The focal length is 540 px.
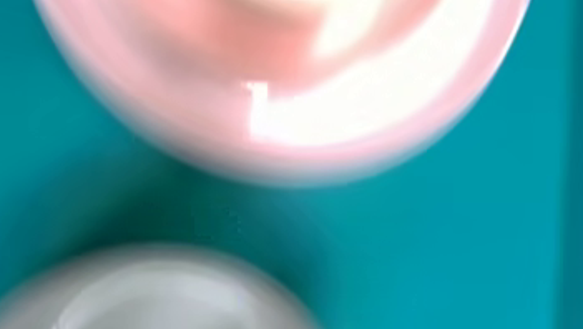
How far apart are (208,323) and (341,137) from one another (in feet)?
0.291

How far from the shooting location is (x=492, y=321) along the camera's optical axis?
0.228m

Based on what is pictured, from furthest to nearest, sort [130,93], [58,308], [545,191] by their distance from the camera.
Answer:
[545,191] > [58,308] > [130,93]

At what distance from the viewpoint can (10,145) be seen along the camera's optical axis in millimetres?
201

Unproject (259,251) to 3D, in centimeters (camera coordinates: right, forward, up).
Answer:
(-1.2, 21.4, -3.4)

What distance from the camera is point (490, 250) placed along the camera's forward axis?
0.227 metres

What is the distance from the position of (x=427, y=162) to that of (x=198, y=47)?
0.330ft

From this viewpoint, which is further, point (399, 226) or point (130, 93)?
point (399, 226)

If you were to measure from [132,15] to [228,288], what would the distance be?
0.344 feet

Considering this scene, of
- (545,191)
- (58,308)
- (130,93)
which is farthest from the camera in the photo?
(545,191)

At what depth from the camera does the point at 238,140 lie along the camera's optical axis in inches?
7.52

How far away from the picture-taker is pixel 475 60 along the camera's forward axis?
202 mm

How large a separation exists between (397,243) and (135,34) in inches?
5.00

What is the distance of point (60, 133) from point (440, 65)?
5.60 inches

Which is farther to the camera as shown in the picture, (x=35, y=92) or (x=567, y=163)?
(x=567, y=163)

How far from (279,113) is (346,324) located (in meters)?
0.091

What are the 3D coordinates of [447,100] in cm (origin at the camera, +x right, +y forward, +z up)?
(5.9, 20.1, 2.4)

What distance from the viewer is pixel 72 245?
20.5 centimetres

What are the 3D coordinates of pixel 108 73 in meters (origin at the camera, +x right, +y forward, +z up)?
(-0.058, 0.182, 0.029)

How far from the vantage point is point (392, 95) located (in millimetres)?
204

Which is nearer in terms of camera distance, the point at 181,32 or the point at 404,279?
the point at 181,32

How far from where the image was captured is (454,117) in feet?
0.725

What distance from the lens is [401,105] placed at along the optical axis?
0.665 ft
